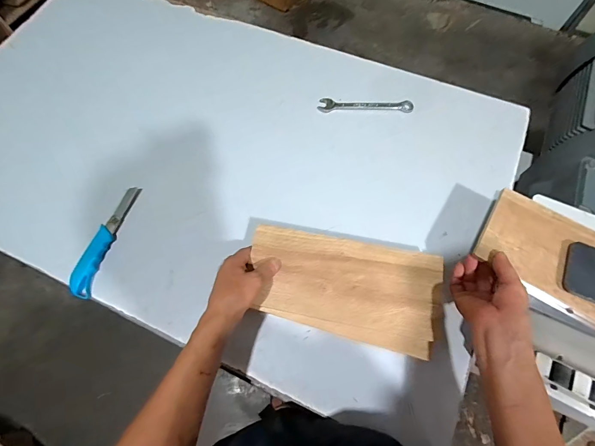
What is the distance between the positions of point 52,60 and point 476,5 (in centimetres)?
252.2

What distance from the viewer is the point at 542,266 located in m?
0.469

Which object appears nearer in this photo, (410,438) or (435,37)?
(410,438)

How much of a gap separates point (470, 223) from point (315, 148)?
369 mm

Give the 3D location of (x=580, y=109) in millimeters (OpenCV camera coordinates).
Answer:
(630, -254, 736)

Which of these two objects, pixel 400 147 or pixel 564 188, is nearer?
pixel 564 188

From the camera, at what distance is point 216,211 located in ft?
2.309

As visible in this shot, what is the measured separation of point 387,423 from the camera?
491mm

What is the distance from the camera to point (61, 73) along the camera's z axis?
0.785 metres

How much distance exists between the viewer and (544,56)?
73.22 inches

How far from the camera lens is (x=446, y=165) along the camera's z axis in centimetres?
71.3

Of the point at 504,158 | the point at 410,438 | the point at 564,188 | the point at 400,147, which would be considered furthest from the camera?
the point at 400,147

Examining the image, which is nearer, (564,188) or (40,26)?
(564,188)

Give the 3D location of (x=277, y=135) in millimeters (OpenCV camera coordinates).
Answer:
(-47, -202, 764)

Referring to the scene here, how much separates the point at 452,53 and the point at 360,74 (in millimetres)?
1568

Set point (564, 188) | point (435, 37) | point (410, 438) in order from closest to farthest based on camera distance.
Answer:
point (410, 438), point (564, 188), point (435, 37)

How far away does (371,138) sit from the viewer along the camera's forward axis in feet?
2.492

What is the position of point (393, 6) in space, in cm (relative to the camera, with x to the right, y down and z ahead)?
(62.5, -141.7, 216.0)

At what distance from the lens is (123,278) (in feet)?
1.941

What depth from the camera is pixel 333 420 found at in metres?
0.494

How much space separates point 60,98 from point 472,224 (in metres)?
0.909

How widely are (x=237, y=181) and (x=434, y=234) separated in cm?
42.1

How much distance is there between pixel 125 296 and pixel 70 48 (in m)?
0.657
